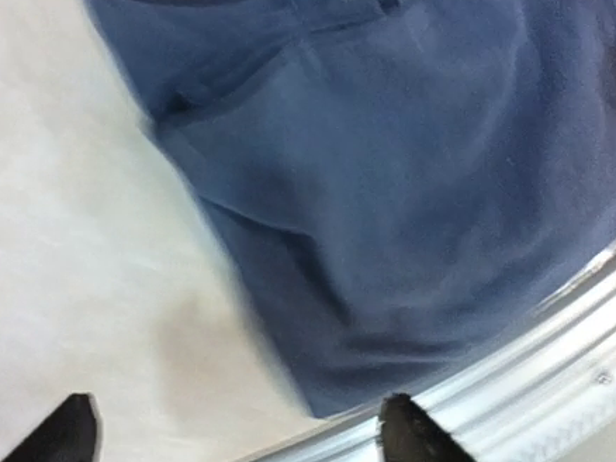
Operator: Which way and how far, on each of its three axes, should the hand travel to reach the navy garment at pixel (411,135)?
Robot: 8.6 centimeters to the right, 0.9 centimeters up, 15.3 centimeters forward
